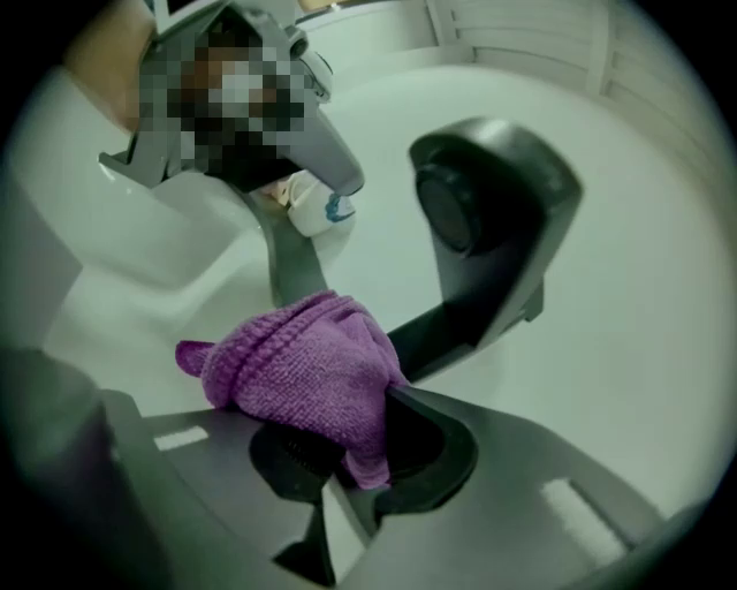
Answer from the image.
From where this photo was taken, how far away is the surface at <351, 267>? Roughly is fine. It's about 0.25 metres away.
Which one is less deep in the scene, the surface at <369, 400> or the surface at <341, 279>? The surface at <369, 400> is nearer the lens.
Give a pixel on the bunched cloth, and its distance along the optical axis in metres. <305, 369>, 0.07 metres
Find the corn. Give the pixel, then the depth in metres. I can't spot any corn.
